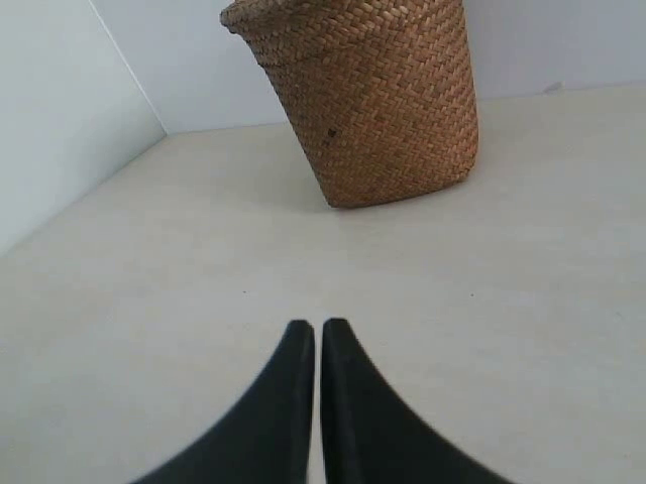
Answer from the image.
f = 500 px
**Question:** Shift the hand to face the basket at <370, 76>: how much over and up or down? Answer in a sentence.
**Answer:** To aim the arm at the basket at <370, 76>, jog it 5.1 cm right and 3.8 cm up.

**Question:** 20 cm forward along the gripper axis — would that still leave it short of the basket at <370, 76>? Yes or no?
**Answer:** yes

